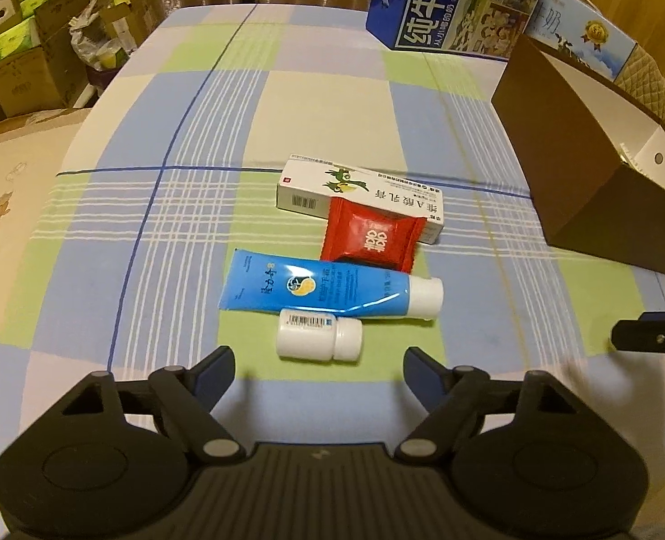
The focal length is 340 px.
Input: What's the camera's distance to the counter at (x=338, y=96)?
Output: Roughly 33.6 centimetres
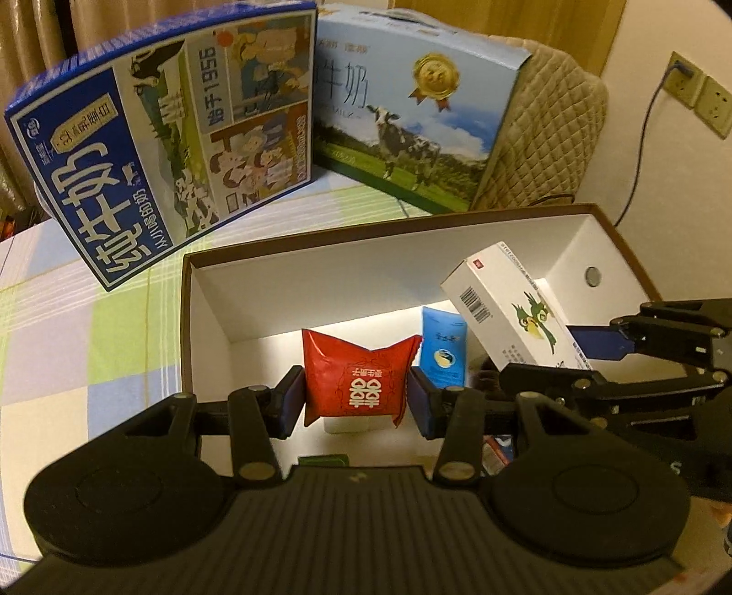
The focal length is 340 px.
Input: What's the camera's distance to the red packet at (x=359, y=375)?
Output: Roughly 14.4 centimetres
